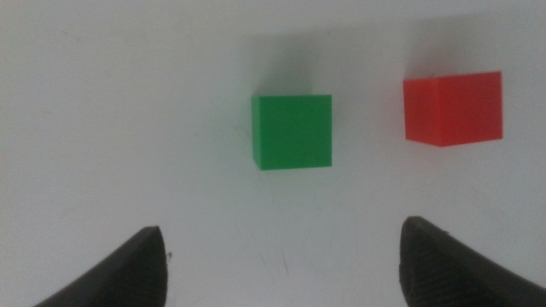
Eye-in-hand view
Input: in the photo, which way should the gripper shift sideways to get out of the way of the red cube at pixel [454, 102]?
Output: Left.
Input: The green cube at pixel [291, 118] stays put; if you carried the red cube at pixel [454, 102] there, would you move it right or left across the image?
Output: Left.
